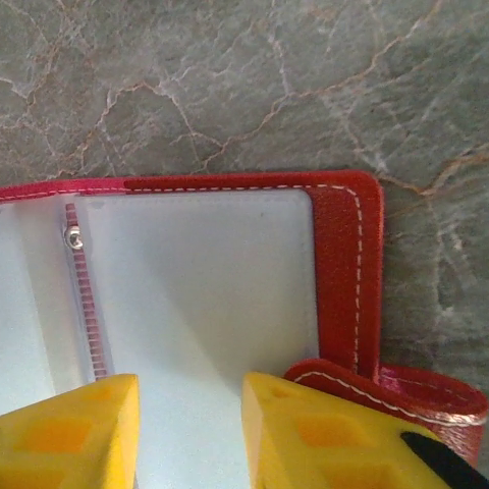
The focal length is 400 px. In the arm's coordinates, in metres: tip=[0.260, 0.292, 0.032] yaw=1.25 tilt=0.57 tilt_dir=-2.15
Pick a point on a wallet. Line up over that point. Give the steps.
Wallet: at (8, 297)
Where the gripper would land: (205, 375)
Offset right in the image ≈ -0.053 m
Offset up in the image ≈ 0.014 m
Image right, in the arm's axes = (cos(yaw), sin(yaw)) = (cos(1.25), sin(1.25)) = (0.315, 0.949)
Image up, in the arm's axes = (-sin(yaw), cos(yaw)) = (-0.949, 0.315)
Move = offset right × image right + offset up × image up = -0.053 × (0.315, 0.949) + 0.014 × (-0.949, 0.315) = (-0.030, -0.046) m
Target = tip + move = (0.260, 0.292) + (-0.030, -0.046) = (0.230, 0.246) m
Distance to move = √((-0.030)² + (-0.046)²) = 0.055 m
Lined up before the move (within 0.02 m)? 0.055 ≥ 0.02, so no
